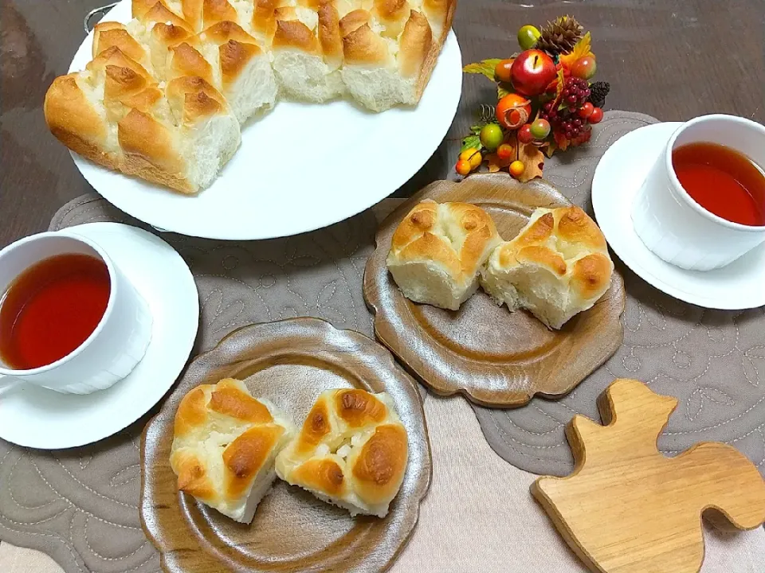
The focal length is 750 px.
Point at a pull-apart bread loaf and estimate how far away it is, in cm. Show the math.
Pixel: (227, 446)
Edges: (224, 380), (232, 518)
Apparent size = sqrt((232 - 224)^2 + (518 - 380)^2) = 138 px
True size: about 7.9 cm
Depth = focal length * true size / apparent size = 750 * 7.9 / 138 = 42.9 cm
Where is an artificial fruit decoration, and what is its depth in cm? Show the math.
Pixel: (536, 102)
Edges: (490, 170), (584, 32)
Apparent size = sqrt((584 - 490)^2 + (170 - 32)^2) = 167 px
True size: about 11.9 cm
Depth = focal length * true size / apparent size = 750 * 11.9 / 167 = 53.4 cm
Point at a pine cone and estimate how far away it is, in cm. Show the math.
Pixel: (559, 36)
Edges: (537, 48), (580, 25)
Apparent size = sqrt((580 - 537)^2 + (48 - 25)^2) = 49 px
True size: about 3.5 cm
Depth = focal length * true size / apparent size = 750 * 3.5 / 49 = 53.6 cm
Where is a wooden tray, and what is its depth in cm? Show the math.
Pixel: (486, 326)
Edges: (378, 231), (582, 379)
Apparent size = sqrt((582 - 378)^2 + (379 - 231)^2) = 252 px
True size: about 16.2 cm
Depth = focal length * true size / apparent size = 750 * 16.2 / 252 = 48.2 cm
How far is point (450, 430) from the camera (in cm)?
47.0
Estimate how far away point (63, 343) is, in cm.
43.5
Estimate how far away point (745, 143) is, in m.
0.479
